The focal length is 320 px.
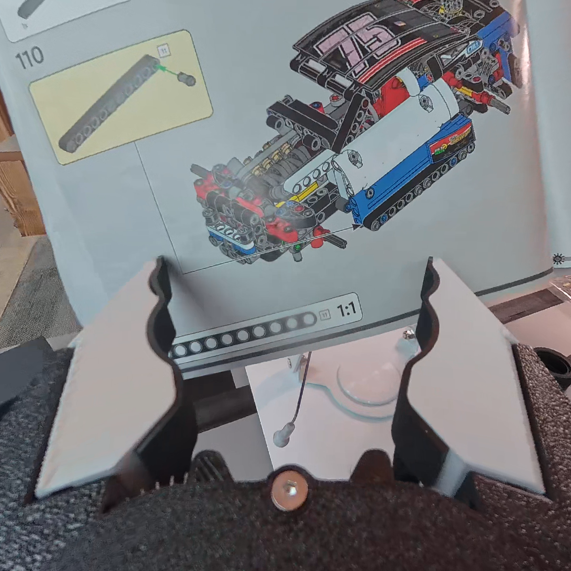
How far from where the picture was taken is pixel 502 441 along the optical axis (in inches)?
2.39

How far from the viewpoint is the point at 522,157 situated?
147 millimetres

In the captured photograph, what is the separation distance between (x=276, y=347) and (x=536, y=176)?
0.152 meters

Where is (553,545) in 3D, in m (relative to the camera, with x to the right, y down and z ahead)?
(0.041, 0.040, 0.047)

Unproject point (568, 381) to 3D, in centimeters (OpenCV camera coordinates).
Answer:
(27.9, 9.4, 29.8)

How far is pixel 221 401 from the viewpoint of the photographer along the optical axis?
12.09 inches

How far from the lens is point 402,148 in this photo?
14.0cm

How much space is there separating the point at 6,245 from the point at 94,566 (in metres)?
2.537

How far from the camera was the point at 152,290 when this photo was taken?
108 millimetres

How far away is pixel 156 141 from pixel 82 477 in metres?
0.125

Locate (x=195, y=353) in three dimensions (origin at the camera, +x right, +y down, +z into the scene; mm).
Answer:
(-41, 31, 151)

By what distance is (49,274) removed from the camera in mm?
1733

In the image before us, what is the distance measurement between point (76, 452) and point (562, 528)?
85mm

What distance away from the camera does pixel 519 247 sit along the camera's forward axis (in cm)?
14.6

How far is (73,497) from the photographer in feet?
0.185

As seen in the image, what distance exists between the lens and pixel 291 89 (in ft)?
0.445
